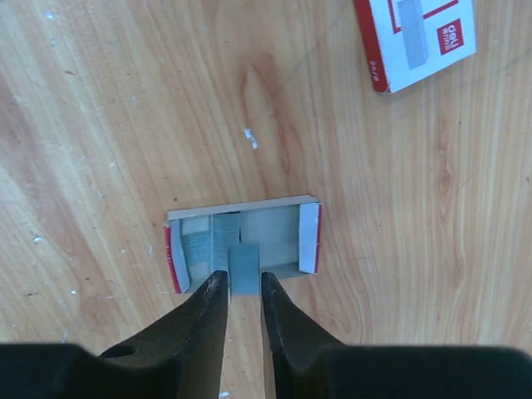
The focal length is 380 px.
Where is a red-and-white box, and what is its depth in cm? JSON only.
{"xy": [413, 38], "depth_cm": 14.1}
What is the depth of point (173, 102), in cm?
14.5
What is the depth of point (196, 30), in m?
0.135
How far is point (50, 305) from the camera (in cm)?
17.3
